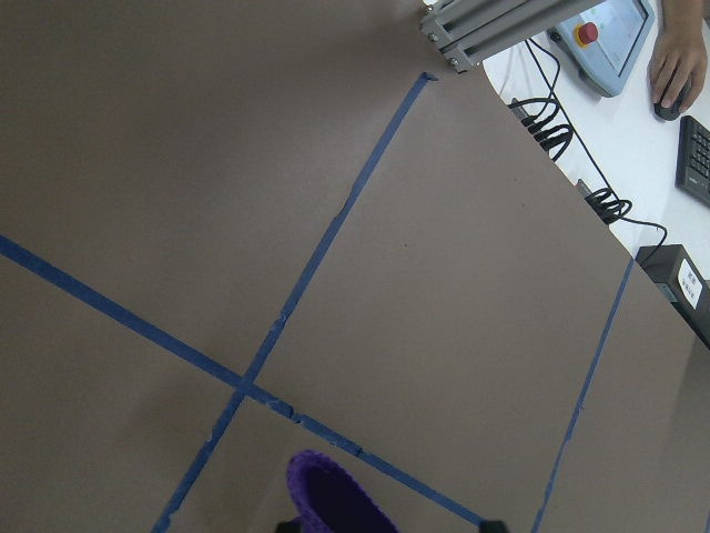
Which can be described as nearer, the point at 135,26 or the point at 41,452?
the point at 41,452

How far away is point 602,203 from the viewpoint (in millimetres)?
749

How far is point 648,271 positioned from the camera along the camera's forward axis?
0.85 m

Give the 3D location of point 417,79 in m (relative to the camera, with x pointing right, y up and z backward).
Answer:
(0.061, 0.185, -0.503)

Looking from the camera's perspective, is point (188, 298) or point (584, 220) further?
point (584, 220)

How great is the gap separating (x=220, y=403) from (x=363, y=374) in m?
0.13

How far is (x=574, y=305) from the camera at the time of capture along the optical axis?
62.9 cm

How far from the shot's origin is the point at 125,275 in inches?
14.07

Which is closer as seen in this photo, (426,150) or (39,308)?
(39,308)

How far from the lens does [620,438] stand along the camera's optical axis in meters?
0.68

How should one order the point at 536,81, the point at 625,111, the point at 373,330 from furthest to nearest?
the point at 625,111
the point at 536,81
the point at 373,330

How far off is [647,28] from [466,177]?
610mm

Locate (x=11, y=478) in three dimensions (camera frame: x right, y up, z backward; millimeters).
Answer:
(-214, -129, -318)

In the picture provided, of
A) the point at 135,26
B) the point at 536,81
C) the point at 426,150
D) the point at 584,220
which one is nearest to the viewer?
the point at 135,26

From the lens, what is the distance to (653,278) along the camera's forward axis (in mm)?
834

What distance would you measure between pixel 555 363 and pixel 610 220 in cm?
26.7

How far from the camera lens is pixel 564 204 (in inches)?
24.55

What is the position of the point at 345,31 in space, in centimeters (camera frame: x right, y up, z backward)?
(-0.9, 21.2, -46.1)

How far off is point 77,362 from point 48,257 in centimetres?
7.1

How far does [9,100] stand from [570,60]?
0.75 metres

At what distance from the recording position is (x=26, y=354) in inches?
12.78

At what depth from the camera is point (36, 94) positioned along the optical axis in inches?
13.02

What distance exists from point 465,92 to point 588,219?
24.4 cm
